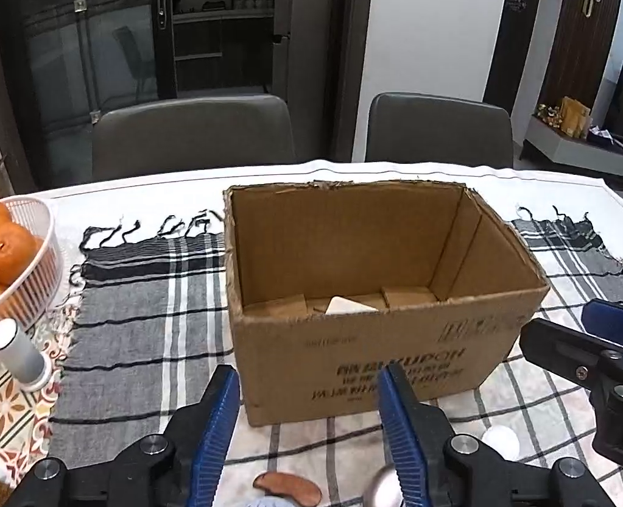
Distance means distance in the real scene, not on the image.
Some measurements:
The distance of point column 16, row 242 from point column 483, row 479 is about 0.437 m.
The actual distance between point column 261, row 72 and point column 393, row 39 is close to 2.084 m.
The distance between the lens and point column 483, row 479 is 0.061 m.
Measured from the camera, point column 182, row 37 is 2.709 m away.
The straight-line distance between point column 182, row 37 and point column 395, row 13 is 2.286 m.
Of point column 261, row 72 and point column 393, row 39, the one sitting further away is point column 261, row 72.
Seen from the camera, point column 299, row 351 lies at a depth of 0.223 m.
